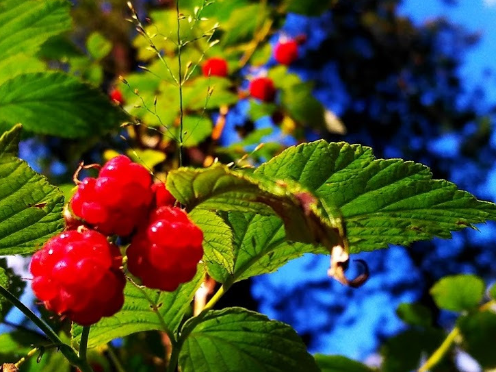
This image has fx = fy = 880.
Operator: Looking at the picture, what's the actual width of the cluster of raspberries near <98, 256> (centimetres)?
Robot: 2.9 cm.
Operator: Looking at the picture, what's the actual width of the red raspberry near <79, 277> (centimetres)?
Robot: 1.5 cm.
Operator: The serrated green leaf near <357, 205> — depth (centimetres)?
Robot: 15.8 cm.
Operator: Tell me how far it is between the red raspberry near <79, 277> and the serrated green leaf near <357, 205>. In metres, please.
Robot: 0.051 m.
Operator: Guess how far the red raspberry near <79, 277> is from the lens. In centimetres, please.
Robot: 14.9 cm.
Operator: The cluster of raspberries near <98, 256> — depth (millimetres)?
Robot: 150 mm.
